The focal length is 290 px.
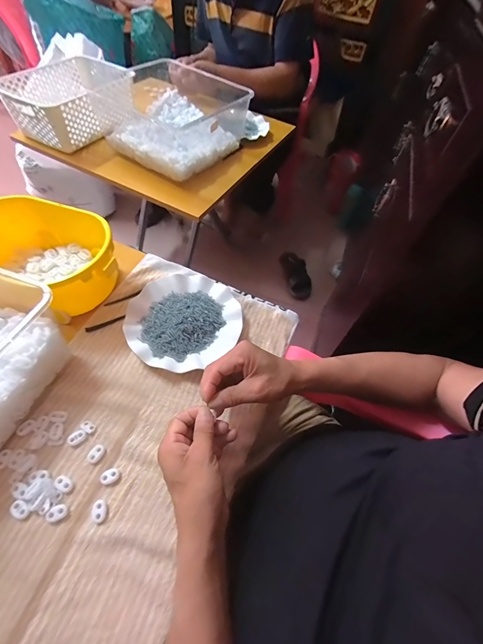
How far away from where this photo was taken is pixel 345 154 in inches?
58.93

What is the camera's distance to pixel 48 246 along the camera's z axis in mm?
533

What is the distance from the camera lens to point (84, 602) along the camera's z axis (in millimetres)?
294

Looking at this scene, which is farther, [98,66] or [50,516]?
[98,66]

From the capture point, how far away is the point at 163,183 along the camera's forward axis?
0.711m

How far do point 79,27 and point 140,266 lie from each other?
125.3cm

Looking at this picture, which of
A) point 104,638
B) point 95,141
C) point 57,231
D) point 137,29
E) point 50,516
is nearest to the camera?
point 104,638

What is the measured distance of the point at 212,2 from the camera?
38.56 inches

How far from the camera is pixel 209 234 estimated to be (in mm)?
1293

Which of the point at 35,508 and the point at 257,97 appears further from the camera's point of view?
the point at 257,97

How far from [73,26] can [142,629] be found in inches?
68.85

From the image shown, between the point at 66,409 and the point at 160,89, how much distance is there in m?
1.123

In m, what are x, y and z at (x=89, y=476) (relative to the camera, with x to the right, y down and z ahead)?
(-0.187, 0.190, 0.357)

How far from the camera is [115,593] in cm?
30.1

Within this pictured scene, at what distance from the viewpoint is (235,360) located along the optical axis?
34.2cm

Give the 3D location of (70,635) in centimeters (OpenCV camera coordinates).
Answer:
(-16.6, 30.5, 28.1)

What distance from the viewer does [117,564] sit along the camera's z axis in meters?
0.314

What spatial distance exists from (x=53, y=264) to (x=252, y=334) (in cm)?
36.5

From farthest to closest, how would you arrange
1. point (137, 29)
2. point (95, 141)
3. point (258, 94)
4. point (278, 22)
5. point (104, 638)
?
point (137, 29)
point (258, 94)
point (278, 22)
point (95, 141)
point (104, 638)

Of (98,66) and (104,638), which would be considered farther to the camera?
(98,66)

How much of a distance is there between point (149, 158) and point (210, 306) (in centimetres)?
46.8

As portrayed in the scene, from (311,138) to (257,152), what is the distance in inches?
33.08

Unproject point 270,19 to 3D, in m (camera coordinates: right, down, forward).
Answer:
(0.090, -0.954, 0.911)
